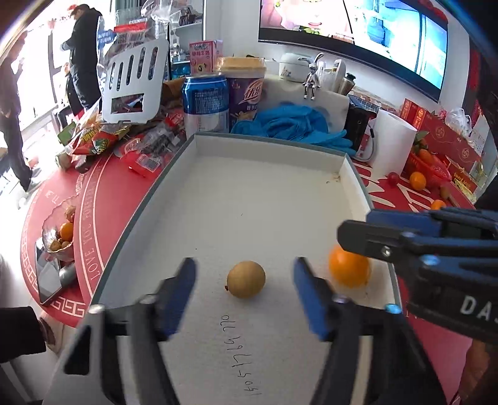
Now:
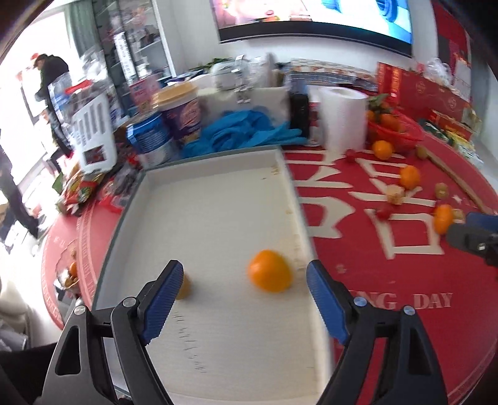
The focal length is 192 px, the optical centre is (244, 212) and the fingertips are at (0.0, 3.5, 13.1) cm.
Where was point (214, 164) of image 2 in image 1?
[273, 151]
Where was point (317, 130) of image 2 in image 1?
[366, 147]
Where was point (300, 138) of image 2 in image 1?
[351, 149]
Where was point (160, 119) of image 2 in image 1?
[225, 84]
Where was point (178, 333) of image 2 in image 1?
[226, 344]
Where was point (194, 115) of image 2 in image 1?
[256, 94]
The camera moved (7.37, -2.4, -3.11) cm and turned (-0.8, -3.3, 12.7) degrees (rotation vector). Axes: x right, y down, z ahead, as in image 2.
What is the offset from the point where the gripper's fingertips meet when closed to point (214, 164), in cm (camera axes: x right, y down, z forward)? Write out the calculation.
Match in image 1: (273, 151)
Lens distortion: small
Without the rotation = (273, 151) rotated by (0.8, 3.3, -12.7) degrees = (270, 141)
Shift in x = 270 - 214 = 56 px
Pixels from centre = 270 - 244 = 26 px
Depth = (focal length * move right - pixels from centre * move ahead) / shift = (192 * 7.37 - 26 * (-3.11)) / 56 = (1415.04 - (-80.86)) / 56 = 1495.9 / 56 = 26.7 cm
Right of the camera = (x - centre x) * depth / focal length = (214 - 244) * 26.7 / 192 = -4.2 cm
Down from the camera = (y - centre y) * depth / focal length = (164 - 212) * 26.7 / 192 = -6.7 cm
From the fingertips = (right, down, depth) - fingertips = (-4.2, -6.7, 26.7) - (0.0, 3.5, 13.1) = (-4.2, -10.2, 13.6) cm
Between the fingers? no
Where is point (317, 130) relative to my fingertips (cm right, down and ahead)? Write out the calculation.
Match in image 1: (366, 147)
Lens distortion: too large to triangulate
Depth ~ 28.2 cm
Right of the camera ~ 12.3 cm
Down from the camera ~ -13.6 cm
From the fingertips = (right, down, depth) - fingertips = (12.3, -13.6, 28.2) - (0.0, 3.5, 13.1) = (12.3, -17.1, 15.1) cm
Between the fingers? no
